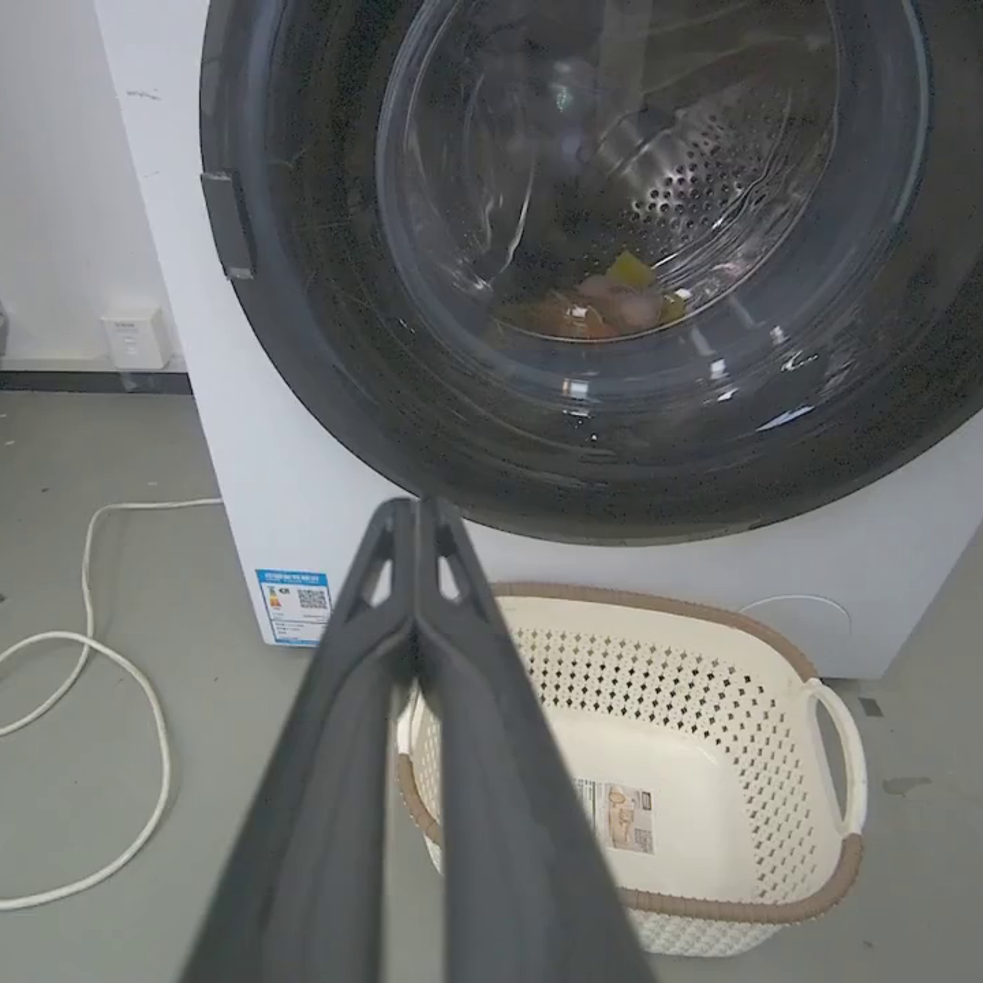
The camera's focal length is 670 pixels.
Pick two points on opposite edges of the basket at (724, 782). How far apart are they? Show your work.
Actual span ≈ 25.1 cm
Endpoints: (649, 597), (782, 925)
Span in the image = √((782 − 649)² + (925 − 597)²) = 354 px
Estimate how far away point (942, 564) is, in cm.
53.3
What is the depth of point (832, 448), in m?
0.432
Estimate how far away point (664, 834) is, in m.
0.556
